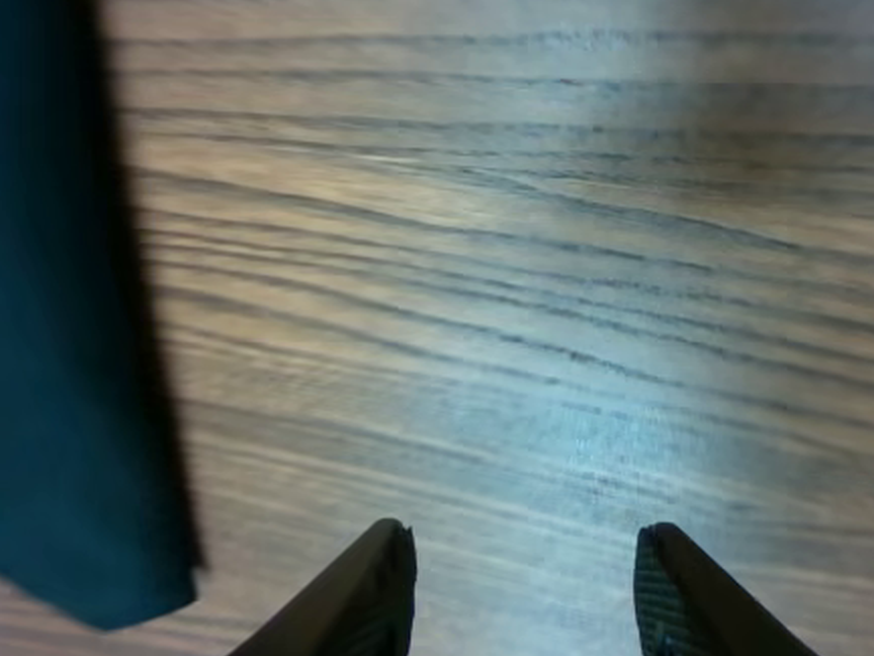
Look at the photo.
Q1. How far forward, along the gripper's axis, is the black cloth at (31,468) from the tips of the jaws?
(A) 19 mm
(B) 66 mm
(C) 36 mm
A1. B

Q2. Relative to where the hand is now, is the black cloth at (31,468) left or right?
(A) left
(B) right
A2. A

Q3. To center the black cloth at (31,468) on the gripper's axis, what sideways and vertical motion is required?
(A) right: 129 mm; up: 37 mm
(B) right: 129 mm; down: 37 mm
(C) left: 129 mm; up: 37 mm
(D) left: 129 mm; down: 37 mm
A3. D

